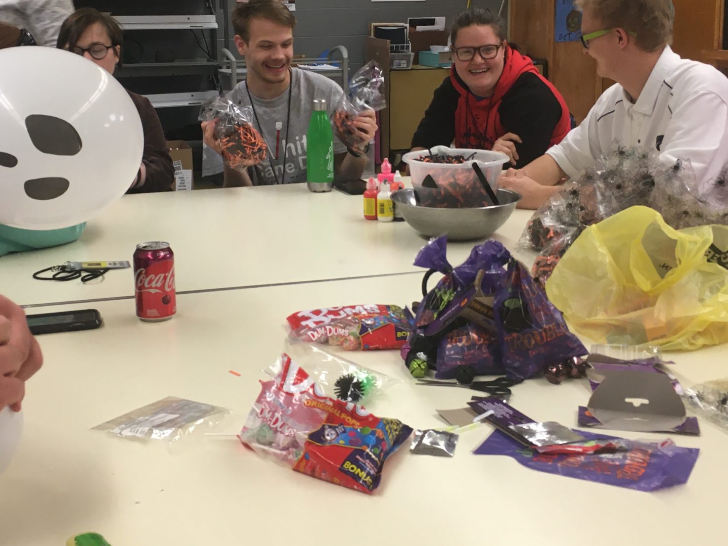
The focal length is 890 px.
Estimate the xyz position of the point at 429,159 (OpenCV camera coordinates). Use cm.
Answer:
(16, -29, 224)

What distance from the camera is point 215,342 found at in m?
1.48

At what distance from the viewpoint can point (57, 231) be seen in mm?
2076

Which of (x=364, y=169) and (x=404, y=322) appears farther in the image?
(x=364, y=169)

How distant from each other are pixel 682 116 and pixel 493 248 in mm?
1346

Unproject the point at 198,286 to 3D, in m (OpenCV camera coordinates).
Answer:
(-0.33, 0.03, 1.80)

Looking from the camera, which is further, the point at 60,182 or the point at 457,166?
the point at 457,166

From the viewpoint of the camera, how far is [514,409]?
48.0 inches

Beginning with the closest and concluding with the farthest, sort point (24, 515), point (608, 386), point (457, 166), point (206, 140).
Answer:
point (24, 515)
point (608, 386)
point (457, 166)
point (206, 140)

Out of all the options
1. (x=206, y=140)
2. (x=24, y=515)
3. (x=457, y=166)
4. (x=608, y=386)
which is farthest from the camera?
(x=206, y=140)

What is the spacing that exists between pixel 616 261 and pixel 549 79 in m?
4.82

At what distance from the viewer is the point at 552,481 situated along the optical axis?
1042 mm

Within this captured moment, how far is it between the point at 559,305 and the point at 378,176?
99 cm

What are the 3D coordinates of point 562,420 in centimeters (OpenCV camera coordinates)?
(26, 19, 120)

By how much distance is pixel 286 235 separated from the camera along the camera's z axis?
2.20m

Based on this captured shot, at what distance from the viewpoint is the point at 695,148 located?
2.35 meters

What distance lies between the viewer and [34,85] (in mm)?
1687

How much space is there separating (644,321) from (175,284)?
0.84 m

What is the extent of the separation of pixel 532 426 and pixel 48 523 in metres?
0.59

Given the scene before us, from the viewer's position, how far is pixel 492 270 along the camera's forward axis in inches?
52.3

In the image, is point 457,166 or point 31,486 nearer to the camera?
point 31,486

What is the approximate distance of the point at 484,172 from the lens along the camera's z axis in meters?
2.08

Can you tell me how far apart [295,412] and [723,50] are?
13.0 ft
